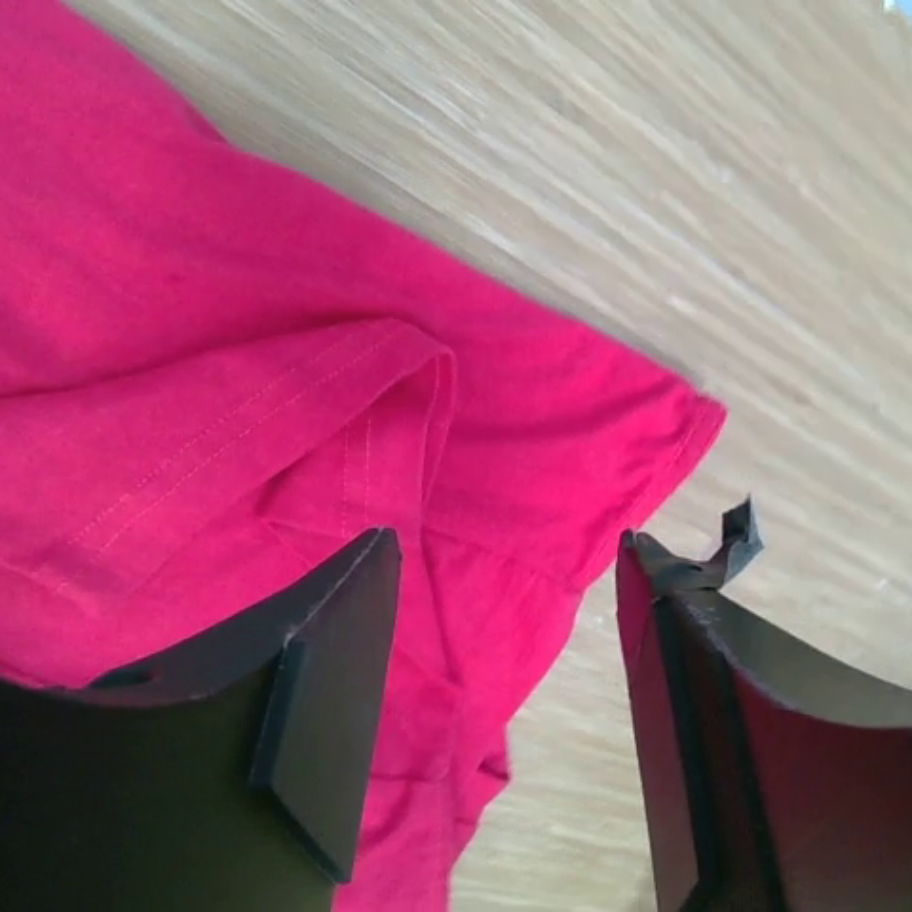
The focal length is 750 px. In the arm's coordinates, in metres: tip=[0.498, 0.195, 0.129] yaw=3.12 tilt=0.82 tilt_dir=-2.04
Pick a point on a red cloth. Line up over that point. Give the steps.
Red cloth: at (192, 371)
Spot straight below the gripper: (394, 476)
Gap right in the picture ≈ -0.054 m
Gap up in the picture ≈ 0.032 m
Picture right, in the arm's axes = (cos(yaw), sin(yaw)) = (cos(3.12), sin(3.12)) = (-1.000, 0.022)
Picture up, in the arm's axes = (-sin(yaw), cos(yaw)) = (-0.022, -1.000)
Move = gap right × picture right + gap up × picture up = -0.054 × (-1.000, 0.022) + 0.032 × (-0.022, -1.000) = (0.053, -0.033) m
New position = tip + move = (0.498, 0.195) + (0.053, -0.033) = (0.551, 0.162) m
Distance to move = √(0.053² + (-0.033)²) = 0.062 m
Already lined up (within 0.02 m)? 0.062 ≥ 0.02, so no
